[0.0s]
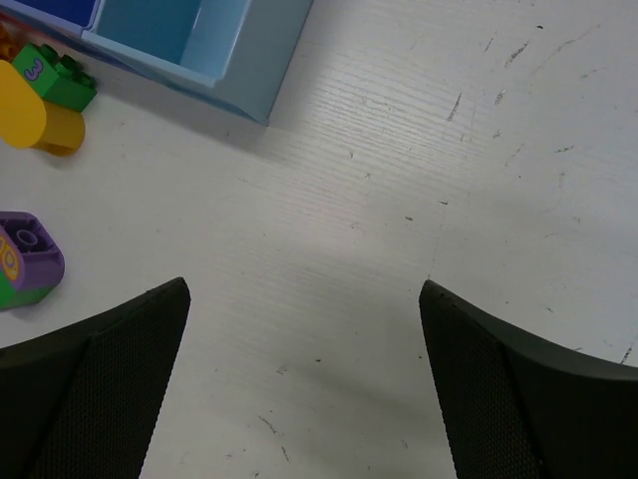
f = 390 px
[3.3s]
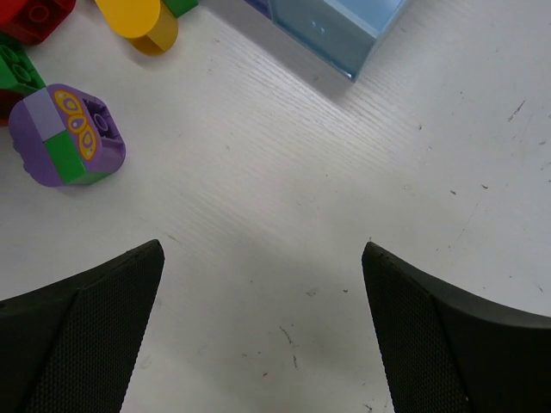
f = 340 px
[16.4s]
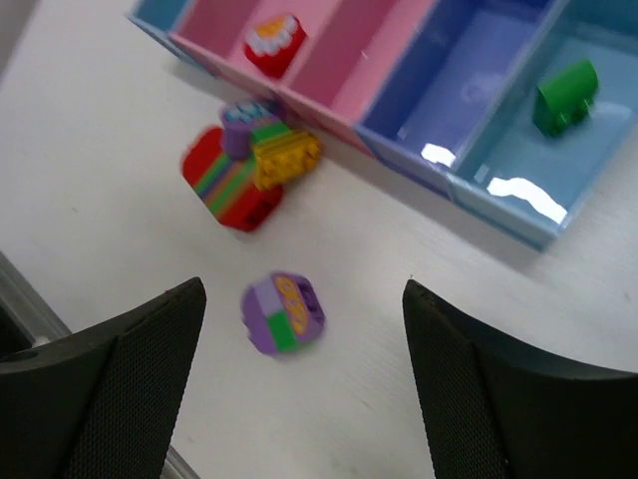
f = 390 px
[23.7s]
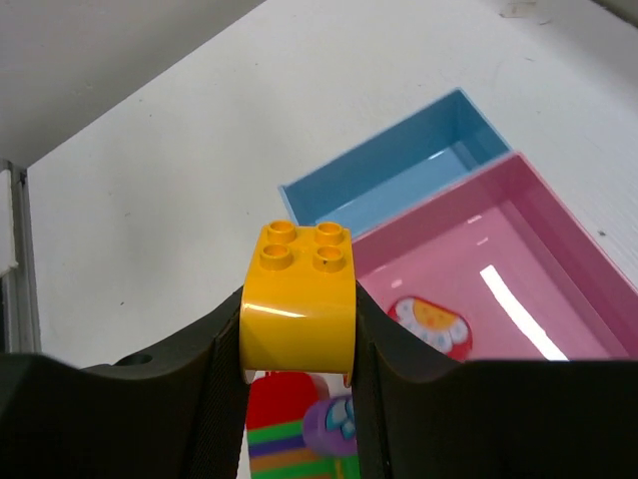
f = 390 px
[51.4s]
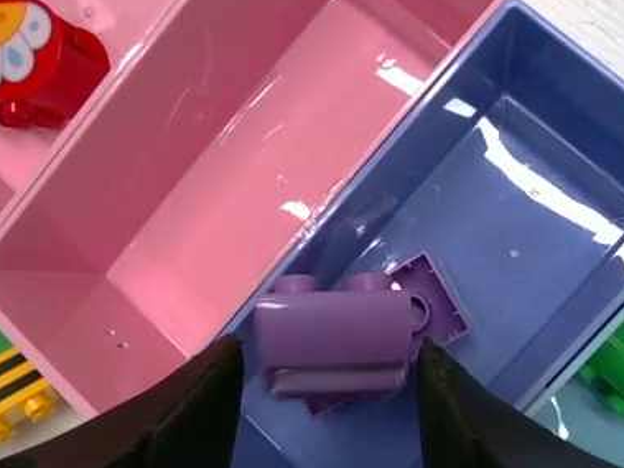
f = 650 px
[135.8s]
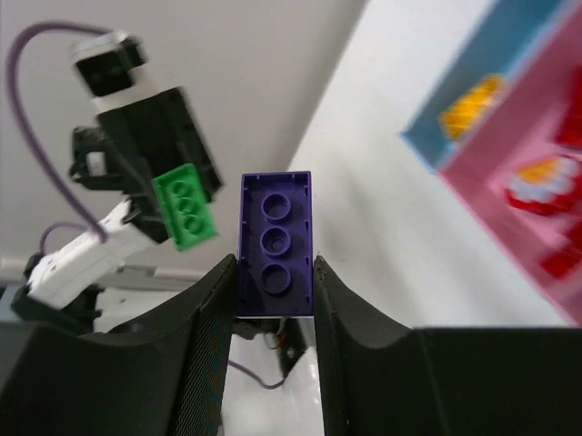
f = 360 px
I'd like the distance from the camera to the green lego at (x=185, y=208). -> 268 millimeters
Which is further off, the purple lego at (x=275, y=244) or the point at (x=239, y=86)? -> the point at (x=239, y=86)
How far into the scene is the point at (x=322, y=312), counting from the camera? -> 103 millimeters
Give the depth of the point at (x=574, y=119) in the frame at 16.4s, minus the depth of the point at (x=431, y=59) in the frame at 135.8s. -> -199 millimeters
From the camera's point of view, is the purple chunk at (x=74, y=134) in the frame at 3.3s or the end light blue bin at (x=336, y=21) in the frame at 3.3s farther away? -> the purple chunk
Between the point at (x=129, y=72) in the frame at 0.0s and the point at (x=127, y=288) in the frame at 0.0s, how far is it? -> 148 millimeters
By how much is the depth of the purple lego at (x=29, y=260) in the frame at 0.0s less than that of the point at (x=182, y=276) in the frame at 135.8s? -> 734 millimeters
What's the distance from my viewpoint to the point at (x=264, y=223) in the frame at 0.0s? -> 251 millimeters
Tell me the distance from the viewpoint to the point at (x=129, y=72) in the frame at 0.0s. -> 264 millimeters
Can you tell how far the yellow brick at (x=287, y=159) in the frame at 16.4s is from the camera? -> 330 millimeters
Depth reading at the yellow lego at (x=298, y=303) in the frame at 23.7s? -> 107 millimeters
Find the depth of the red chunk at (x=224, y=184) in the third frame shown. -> 370 millimeters
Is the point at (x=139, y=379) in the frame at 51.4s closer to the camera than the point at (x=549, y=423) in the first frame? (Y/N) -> N
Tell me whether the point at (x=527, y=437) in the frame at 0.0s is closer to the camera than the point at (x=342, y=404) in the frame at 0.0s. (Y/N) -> Y
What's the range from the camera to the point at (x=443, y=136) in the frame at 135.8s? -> 400 millimeters
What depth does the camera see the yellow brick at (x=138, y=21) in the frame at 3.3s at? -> 216 millimeters
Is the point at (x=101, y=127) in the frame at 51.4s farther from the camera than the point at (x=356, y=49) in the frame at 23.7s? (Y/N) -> N
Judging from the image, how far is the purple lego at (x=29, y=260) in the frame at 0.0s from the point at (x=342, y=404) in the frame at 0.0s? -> 225 millimeters
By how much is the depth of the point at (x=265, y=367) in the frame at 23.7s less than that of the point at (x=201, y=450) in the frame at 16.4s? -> 263 millimeters
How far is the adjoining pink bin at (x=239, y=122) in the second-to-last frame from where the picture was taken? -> 260 millimeters
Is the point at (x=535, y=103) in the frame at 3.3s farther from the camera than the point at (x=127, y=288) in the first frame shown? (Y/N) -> N
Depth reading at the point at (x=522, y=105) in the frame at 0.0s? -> 220 millimeters
